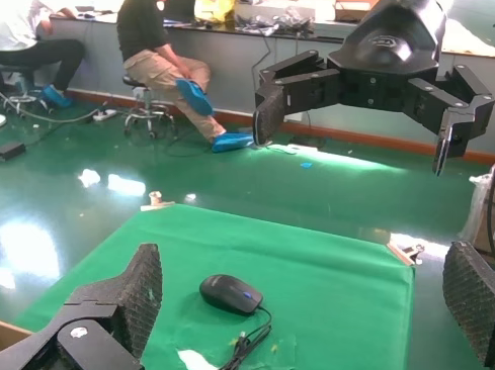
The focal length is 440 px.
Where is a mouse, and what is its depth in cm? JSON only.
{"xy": [231, 293], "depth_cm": 71.8}
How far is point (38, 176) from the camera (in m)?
2.968
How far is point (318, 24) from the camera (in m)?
3.022
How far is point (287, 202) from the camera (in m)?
2.698
